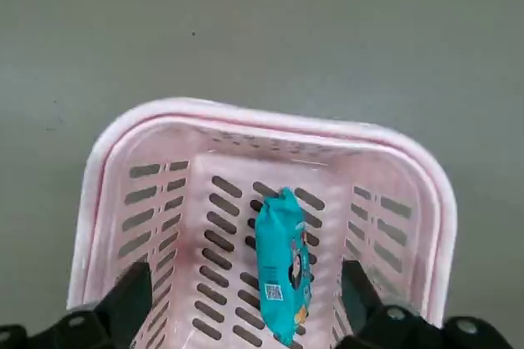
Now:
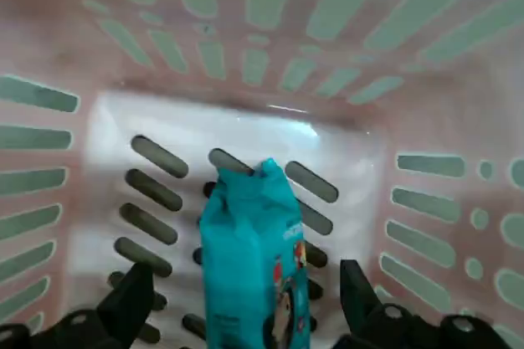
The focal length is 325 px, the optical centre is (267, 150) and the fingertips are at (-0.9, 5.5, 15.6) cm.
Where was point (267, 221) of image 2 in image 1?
[288, 221]
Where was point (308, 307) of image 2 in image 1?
[308, 266]
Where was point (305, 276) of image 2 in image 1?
[306, 249]
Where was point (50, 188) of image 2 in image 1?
[177, 207]
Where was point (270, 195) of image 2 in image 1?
[288, 208]
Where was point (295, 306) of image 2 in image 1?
[302, 264]
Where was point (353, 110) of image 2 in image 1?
[329, 162]
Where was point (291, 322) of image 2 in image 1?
[300, 272]
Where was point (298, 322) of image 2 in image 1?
[303, 272]
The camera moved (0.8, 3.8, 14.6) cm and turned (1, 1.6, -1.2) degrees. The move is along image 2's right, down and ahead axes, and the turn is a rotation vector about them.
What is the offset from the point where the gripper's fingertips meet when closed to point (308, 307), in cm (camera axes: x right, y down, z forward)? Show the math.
Match in image 1: (308, 266)
Lens distortion: small
Corrected for the turn = (308, 266) rotated by (-1, -1.6, 1.2) degrees = (297, 273)
Parallax in y = 273 - 307 = -34 px
Pixels from centre = 273 - 150 = 123 px
Depth = (focal length * move down - pixels from centre * move ahead) / parallax = (325 * 3.8 - 123 * 14.6) / (-34) = (1235 - 1795.8) / (-34) = -560.8 / (-34) = 16.5 cm
Right of the camera = (x - centre x) * depth / focal length = (308 - 267) * 16.5 / 325 = 2.1 cm
Down from the camera = (y - centre y) * depth / focal length = (307 - 150) * 16.5 / 325 = 8.0 cm
Offset = (right, down, depth) - fingertips = (2.1, 8.0, 16.5) - (-0.9, 5.5, 15.6) = (3.0, 2.5, 0.9) cm
If I closed now, would that point be between the fingertips? no
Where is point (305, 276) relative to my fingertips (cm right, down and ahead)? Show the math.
Match in image 1: (306, 249)
Lens distortion: small
Corrected for the turn = (306, 249) rotated by (-1, -1.6, 1.2) degrees = (295, 256)
Parallax in y = 256 - 276 = -20 px
Pixels from centre = 256 - 150 = 106 px
Depth = (focal length * move down - pixels from centre * move ahead) / parallax = (325 * 3.8 - 106 * 14.6) / (-20) = (1235 - 1547.6) / (-20) = -312.6 / (-20) = 15.6 cm
Right of the camera = (x - centre x) * depth / focal length = (305 - 267) * 15.6 / 325 = 1.8 cm
Down from the camera = (y - centre y) * depth / focal length = (276 - 150) * 15.6 / 325 = 6.0 cm
Offset = (right, down, depth) - fingertips = (1.8, 6.0, 15.6) - (-0.9, 5.5, 15.6) = (2.7, 0.5, 0.0) cm
If I closed now, would that point be between the fingertips? maybe
